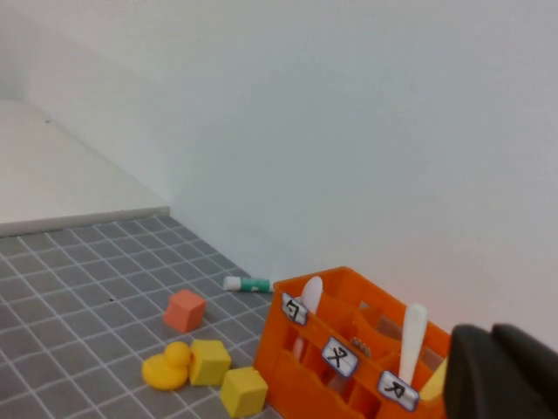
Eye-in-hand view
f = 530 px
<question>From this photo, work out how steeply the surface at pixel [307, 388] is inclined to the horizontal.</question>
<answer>Roughly 89°.</answer>
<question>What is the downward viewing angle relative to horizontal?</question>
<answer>Roughly 23°.</answer>
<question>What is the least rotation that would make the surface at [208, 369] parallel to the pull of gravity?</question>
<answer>Roughly 3°.</answer>
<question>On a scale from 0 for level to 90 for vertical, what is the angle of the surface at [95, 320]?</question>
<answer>Roughly 0°.</answer>
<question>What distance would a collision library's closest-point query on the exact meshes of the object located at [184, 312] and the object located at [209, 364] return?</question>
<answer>Roughly 0.07 m.</answer>
